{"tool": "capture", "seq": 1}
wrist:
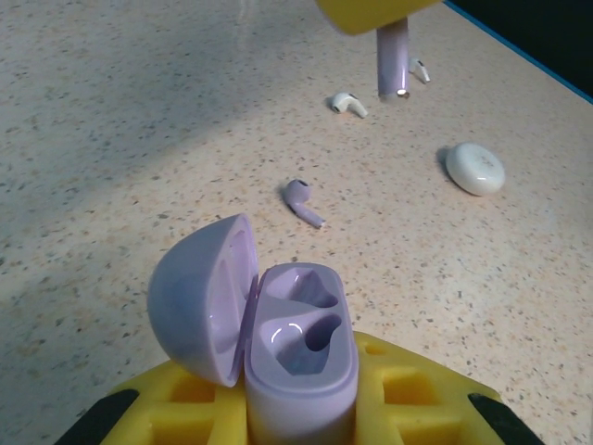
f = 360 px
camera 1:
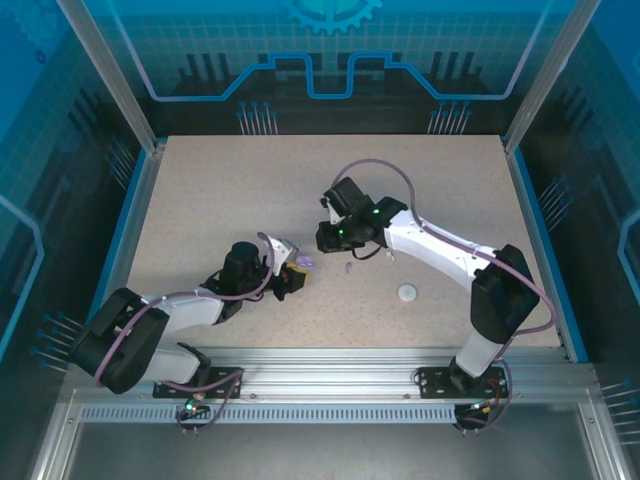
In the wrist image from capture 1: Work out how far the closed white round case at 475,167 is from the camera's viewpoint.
0.281 metres.
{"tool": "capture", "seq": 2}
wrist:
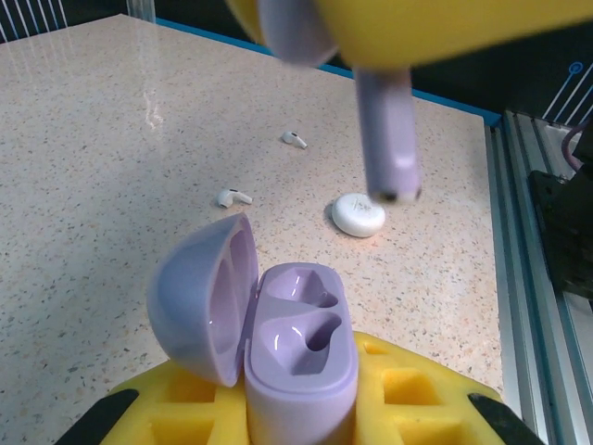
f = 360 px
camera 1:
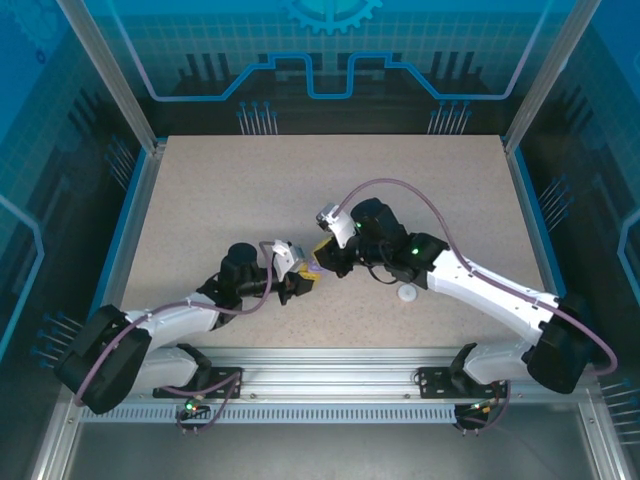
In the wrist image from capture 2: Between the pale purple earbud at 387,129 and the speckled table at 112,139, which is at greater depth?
The speckled table.
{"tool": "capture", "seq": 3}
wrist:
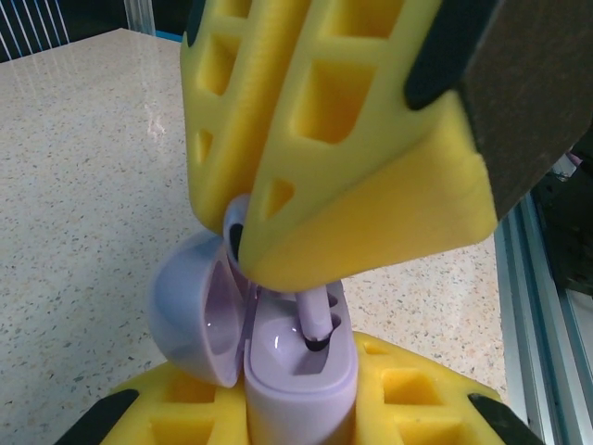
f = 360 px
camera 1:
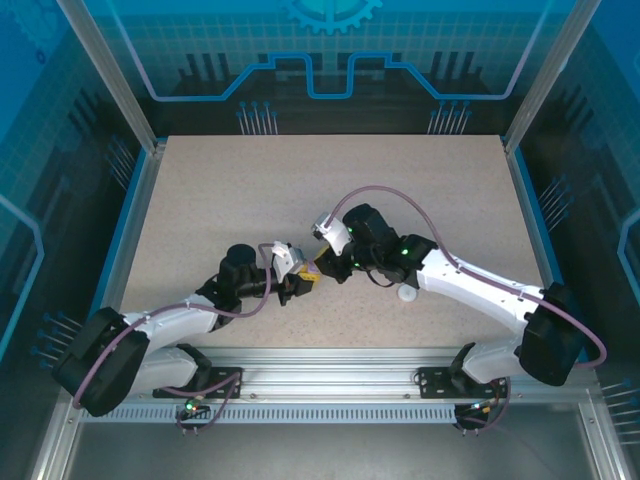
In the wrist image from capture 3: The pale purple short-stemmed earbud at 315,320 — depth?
0.065 metres.
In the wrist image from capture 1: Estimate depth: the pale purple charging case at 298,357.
0.070 metres.
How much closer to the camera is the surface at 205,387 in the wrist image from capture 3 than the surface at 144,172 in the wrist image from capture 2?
0.288 metres.
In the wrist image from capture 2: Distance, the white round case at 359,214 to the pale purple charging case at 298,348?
0.259 metres.
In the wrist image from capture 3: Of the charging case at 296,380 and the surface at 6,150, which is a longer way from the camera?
The surface at 6,150.
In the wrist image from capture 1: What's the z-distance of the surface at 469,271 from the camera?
0.242 metres.
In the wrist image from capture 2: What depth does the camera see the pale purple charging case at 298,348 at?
0.070 metres.
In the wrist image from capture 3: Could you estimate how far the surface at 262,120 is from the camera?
0.062 metres.
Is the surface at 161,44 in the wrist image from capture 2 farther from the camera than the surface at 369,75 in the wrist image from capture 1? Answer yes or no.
Yes.
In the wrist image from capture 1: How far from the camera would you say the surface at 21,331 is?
0.142 metres.
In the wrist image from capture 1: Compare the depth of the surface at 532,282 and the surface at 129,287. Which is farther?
The surface at 532,282.
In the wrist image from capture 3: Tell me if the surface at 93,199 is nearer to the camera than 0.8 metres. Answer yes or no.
Yes.
